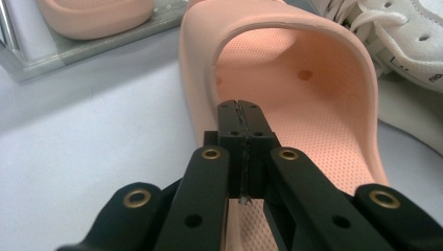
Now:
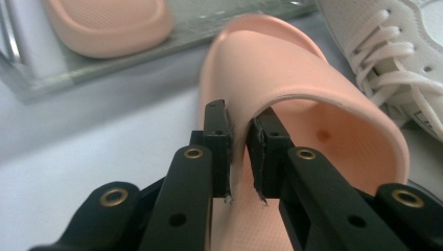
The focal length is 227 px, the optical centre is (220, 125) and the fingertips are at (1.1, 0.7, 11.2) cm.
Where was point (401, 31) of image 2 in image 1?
out of view
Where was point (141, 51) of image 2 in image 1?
[124, 31]
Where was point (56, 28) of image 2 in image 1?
[45, 15]
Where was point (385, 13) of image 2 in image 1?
out of view
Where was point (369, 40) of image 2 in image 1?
out of view
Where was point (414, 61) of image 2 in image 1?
[376, 1]
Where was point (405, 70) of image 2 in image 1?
[368, 10]
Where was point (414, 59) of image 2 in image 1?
out of view
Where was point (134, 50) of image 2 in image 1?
[117, 29]
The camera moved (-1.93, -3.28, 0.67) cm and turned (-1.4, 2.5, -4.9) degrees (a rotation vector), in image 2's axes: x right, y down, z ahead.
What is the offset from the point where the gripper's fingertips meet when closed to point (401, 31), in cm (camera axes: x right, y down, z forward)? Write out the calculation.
Match in image 1: out of view, so can't triangulate
Depth by eye ≈ 13.9 cm
Right of the camera = (x - centre x) * depth / focal length = (401 - 220) * 13.9 / 227 = 11.1 cm
Down from the camera = (y - centre y) * depth / focal length = (31 - 125) * 13.9 / 227 = -5.8 cm
Offset = (right, down, depth) - fingertips = (11.1, -5.8, 13.9) - (1.1, 0.7, 11.2) = (10.0, -6.5, 2.7) cm
Between the fingers? no
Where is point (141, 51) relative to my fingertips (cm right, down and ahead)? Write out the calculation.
Match in image 1: (124, 31)
Lens distortion: small
Without the rotation = (124, 31) rotated by (1.4, -2.5, 4.9) degrees = (120, 14)
Disparity in y = 14 - 51 = -37 px
Pixels from centre = 14 - 125 = -111 px
Depth = (focal length * move down - pixels from centre * move ahead) / disparity = (227 * (-3.28) - (-111) * 0.67) / (-37) = (-744.56 - (-74.37)) / (-37) = -670.19 / (-37) = 18.1 cm
Right of the camera = (x - centre x) * depth / focal length = (141 - 220) * 18.1 / 227 = -6.3 cm
Down from the camera = (y - centre y) * depth / focal length = (51 - 125) * 18.1 / 227 = -5.9 cm
Offset = (right, down, depth) - fingertips = (-6.3, -5.9, 18.1) - (1.1, 0.7, 11.2) = (-7.4, -6.6, 6.9) cm
Between the fingers? no
